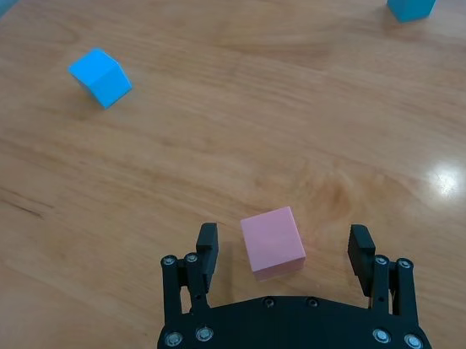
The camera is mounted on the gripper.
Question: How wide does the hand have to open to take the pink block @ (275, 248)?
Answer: roughly 2.9 centimeters

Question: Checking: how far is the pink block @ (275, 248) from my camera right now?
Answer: roughly 17.9 centimeters

